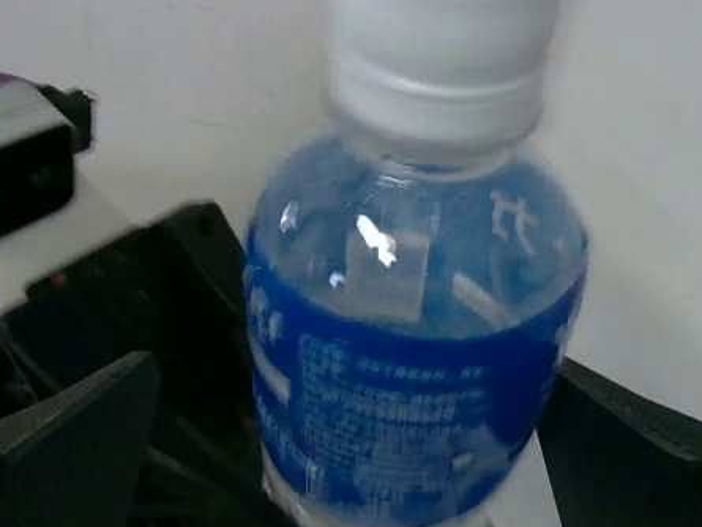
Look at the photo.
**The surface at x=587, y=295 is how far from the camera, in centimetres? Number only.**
48.6

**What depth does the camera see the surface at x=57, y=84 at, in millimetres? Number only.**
643

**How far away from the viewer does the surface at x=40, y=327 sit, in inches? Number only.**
7.4

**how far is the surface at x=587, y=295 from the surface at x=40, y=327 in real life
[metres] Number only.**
0.410

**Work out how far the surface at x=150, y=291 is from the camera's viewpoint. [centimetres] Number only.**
21.1

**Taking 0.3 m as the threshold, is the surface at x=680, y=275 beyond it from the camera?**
Yes.

